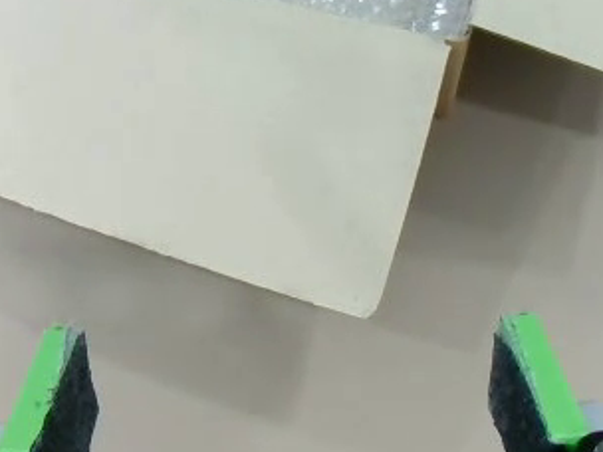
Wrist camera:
Q: closest to cam between the point at (227, 64) and the point at (548, 203)?
A: the point at (227, 64)
Q: Looking at this photo, is the point at (18, 106) or the point at (147, 268) farther from where the picture was taken?
A: the point at (147, 268)
Q: What's the distance from my viewpoint to the point at (298, 117)? Answer in cm.
A: 31.9 cm
Q: Need depth of the point at (340, 345) from the camera. Answer in cm.
A: 38.4 cm
Q: Quick sanity check: the point at (290, 363) more than 30 cm out from the camera? True or false?
A: true
